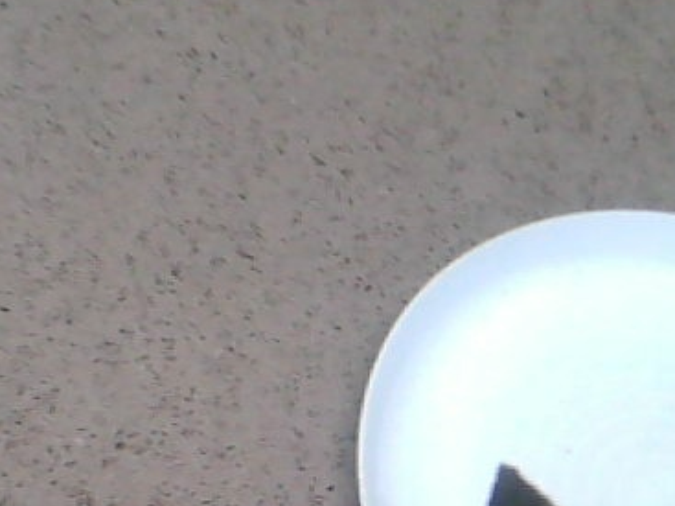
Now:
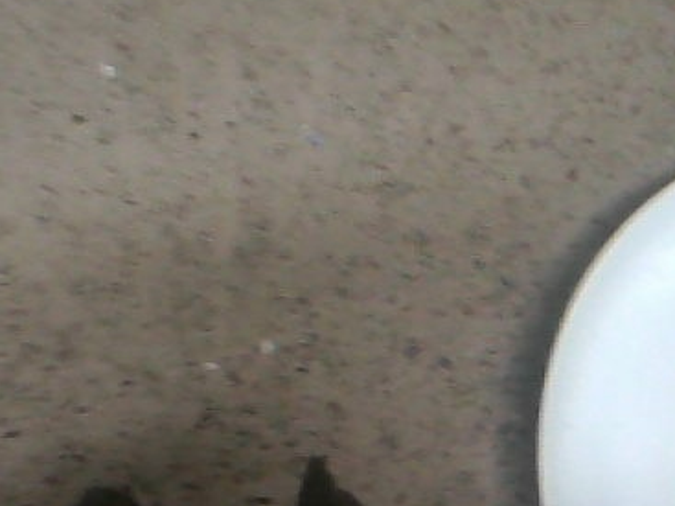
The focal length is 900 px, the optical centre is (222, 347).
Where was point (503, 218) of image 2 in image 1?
out of view
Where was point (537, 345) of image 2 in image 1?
out of view
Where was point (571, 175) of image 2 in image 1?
out of view
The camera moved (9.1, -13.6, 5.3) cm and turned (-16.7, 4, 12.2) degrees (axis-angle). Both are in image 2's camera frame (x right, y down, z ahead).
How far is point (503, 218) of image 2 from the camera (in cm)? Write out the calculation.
Match in image 1: out of view, so can't triangulate
Depth by eye ≈ 24.1 cm
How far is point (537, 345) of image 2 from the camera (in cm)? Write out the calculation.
Match in image 1: out of view, so can't triangulate
Depth by eye ≈ 23.3 cm
